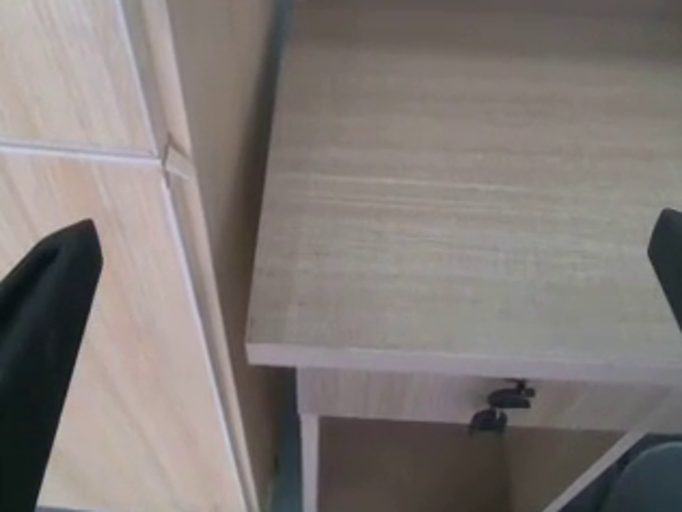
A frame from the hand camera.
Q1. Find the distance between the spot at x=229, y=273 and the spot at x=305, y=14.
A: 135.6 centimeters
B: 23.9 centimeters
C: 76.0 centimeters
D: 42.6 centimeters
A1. B: 23.9 centimeters

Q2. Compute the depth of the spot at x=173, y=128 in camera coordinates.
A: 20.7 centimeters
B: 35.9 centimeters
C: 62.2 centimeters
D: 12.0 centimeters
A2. B: 35.9 centimeters

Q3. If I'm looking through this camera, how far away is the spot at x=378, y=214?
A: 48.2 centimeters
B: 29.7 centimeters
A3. A: 48.2 centimeters

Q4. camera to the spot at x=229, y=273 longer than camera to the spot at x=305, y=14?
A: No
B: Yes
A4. A: No

